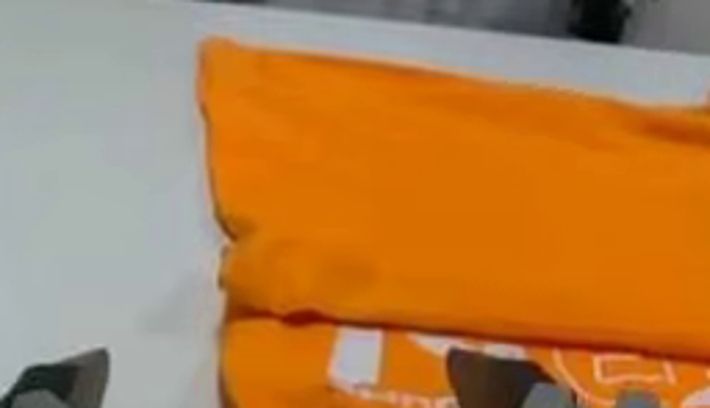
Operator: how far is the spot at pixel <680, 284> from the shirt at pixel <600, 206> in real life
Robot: About 2.3 in
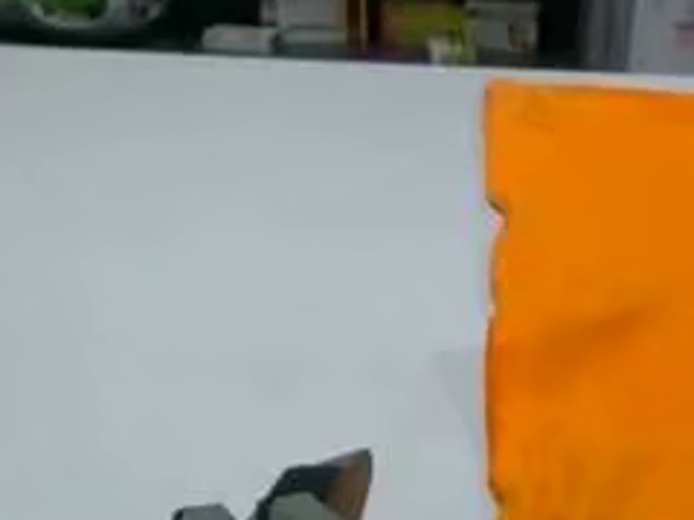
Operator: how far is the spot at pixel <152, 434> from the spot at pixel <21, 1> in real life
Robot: About 64.8 in
